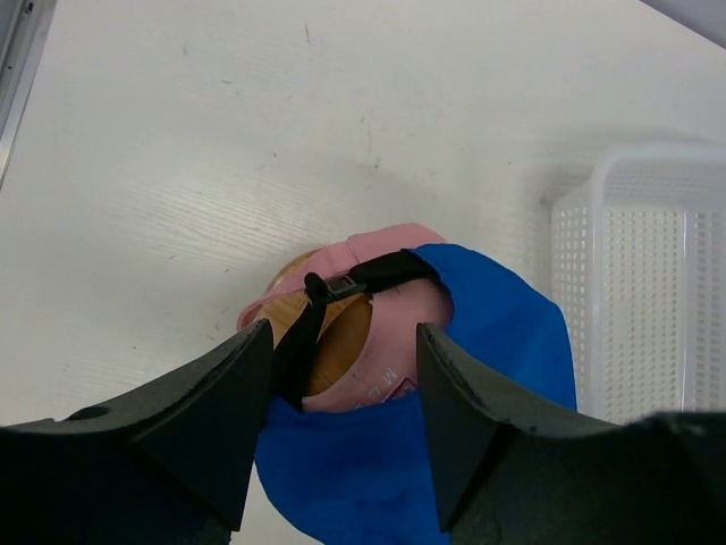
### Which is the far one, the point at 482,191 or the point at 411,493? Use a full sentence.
Ranking the point at 482,191 and the point at 411,493 by depth, the farther comes out as the point at 482,191.

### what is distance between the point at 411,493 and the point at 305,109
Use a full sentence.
The distance separating the point at 411,493 and the point at 305,109 is roughly 13.2 in.

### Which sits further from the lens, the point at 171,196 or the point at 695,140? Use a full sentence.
In this photo, of the point at 695,140 and the point at 171,196, the more distant one is the point at 695,140.

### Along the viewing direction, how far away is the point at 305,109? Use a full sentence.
Along the camera's viewing axis, the point at 305,109 is 16.0 in out.

